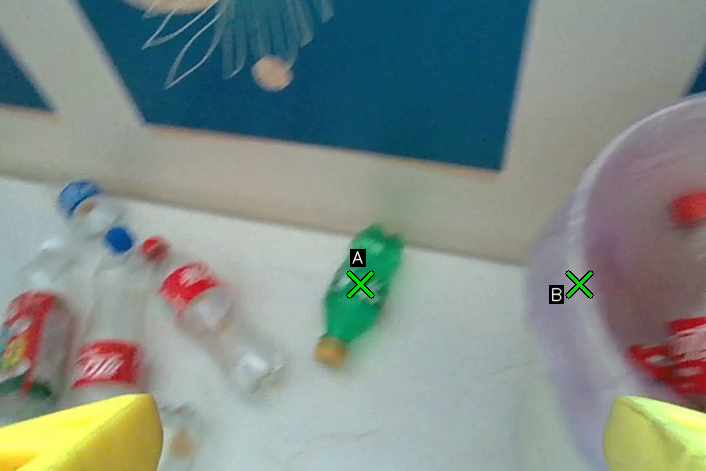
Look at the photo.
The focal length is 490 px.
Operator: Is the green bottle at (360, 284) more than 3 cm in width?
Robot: yes
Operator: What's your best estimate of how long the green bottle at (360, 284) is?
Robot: ~16.0 cm
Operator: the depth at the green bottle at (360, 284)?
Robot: ~50.2 cm
